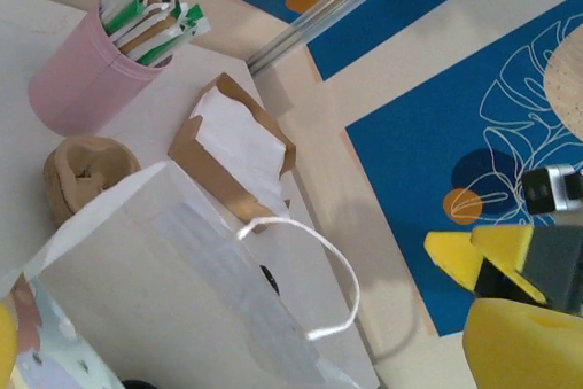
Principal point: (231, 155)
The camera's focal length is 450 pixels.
1. Using a camera-centered coordinate system with x right, y up, z backward, where is the pink cup, in inches?
(-6.1, 3.2, -19.3)
